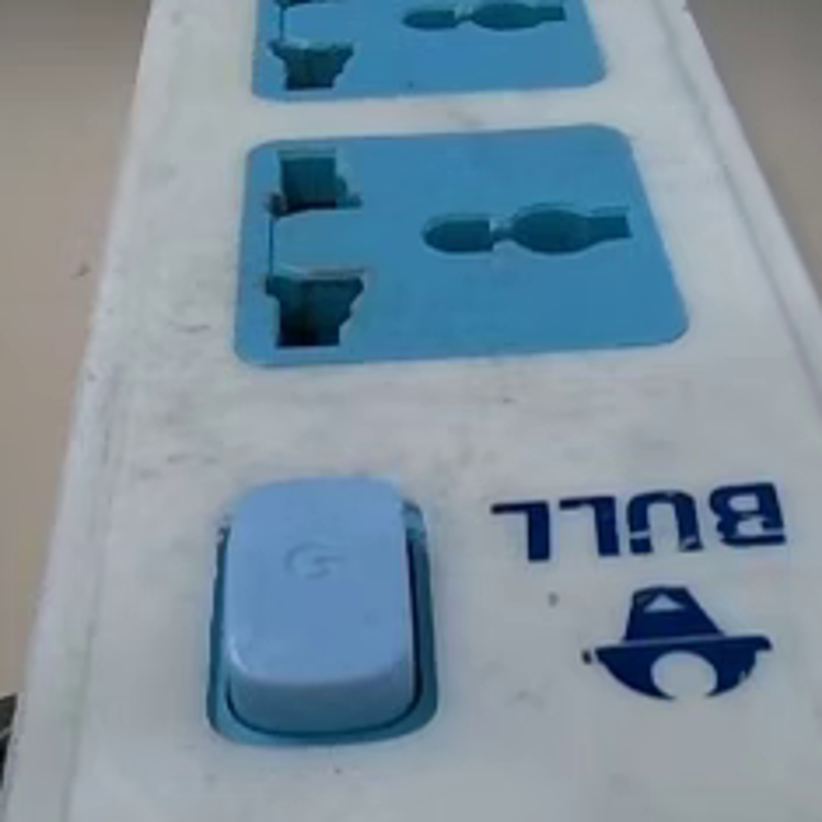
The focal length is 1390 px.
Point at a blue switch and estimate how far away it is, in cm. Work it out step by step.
Position in the image: (320, 613)
Edge pixels: (215, 608), (417, 608)
Span in the image = 417 - 215 = 202 px
Real span ~ 1.1 cm
Distance from the camera = focal length * real span / span in the image = 1390 * 1.1 / 202 = 7.6 cm
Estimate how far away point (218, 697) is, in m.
0.076
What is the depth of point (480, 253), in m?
0.113
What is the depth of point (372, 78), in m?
0.129
